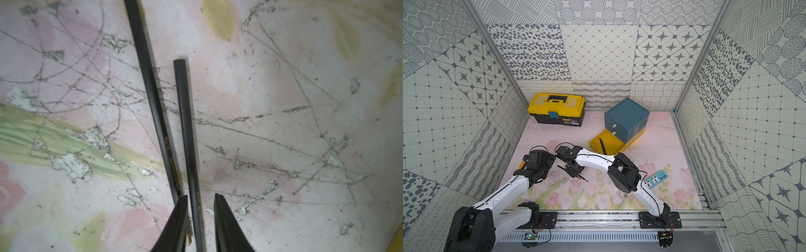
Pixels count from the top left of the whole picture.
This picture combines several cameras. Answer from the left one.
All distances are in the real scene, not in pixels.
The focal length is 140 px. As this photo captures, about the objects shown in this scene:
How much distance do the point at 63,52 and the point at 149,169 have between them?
0.294 ft

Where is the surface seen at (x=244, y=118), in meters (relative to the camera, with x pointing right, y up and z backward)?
(0.030, 0.003, -0.097)

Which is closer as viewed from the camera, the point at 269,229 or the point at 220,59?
the point at 220,59

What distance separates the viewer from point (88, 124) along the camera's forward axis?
99 millimetres

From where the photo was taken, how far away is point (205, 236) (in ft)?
0.400

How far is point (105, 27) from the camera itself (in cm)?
8.5

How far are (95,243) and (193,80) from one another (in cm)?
15.7

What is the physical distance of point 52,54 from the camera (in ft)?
0.292

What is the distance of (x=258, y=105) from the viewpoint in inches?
3.74

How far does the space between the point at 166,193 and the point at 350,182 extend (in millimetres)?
142

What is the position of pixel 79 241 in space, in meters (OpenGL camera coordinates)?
(-0.106, -0.098, -0.124)

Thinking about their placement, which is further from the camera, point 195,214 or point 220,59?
point 195,214

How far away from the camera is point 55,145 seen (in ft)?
0.339

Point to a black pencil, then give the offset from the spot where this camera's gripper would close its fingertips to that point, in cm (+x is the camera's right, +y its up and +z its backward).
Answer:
(188, 131), offset (-0.8, 4.6, -0.1)

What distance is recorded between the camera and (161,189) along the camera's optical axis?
4.38 inches

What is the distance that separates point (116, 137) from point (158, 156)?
1.29 inches

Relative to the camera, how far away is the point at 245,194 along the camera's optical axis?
11.1cm
